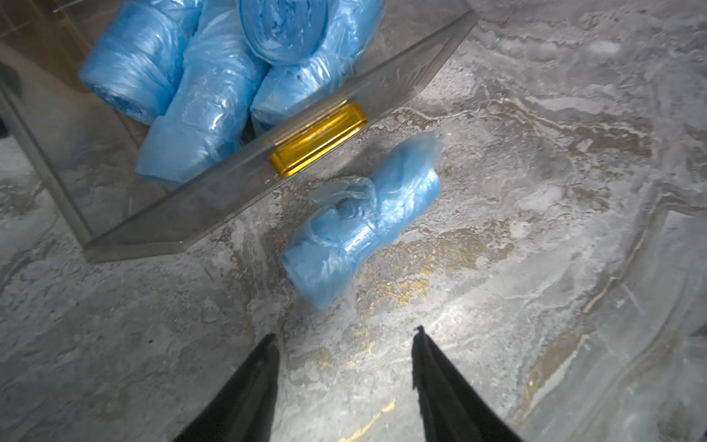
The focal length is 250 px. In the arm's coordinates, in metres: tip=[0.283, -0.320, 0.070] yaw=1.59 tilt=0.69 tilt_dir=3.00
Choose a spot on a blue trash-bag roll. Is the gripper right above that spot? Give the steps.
Blue trash-bag roll: at (131, 69)
Where the gripper would land: (336, 318)
Offset right in the image: about -0.100 m
Offset up in the image: about 0.113 m
Image right, in the arm's axes = (cos(yaw), sin(yaw)) = (cos(1.59), sin(1.59)) = (-0.019, 1.000)
Image up, in the arm's axes = (-sin(yaw), cos(yaw)) = (-1.000, -0.019)
Move = offset right * image right + offset up * image up = -0.100 * (-0.019, 1.000) + 0.113 * (-1.000, -0.019) = (-0.111, -0.102) m
Target = tip + move = (0.283, -0.320) + (-0.111, -0.102) = (0.172, -0.422) m
Length of the move = sqrt((-0.111)^2 + (-0.102)^2) = 0.151 m
Lined up (within 0.02 m)? 0.151 >= 0.02, so no
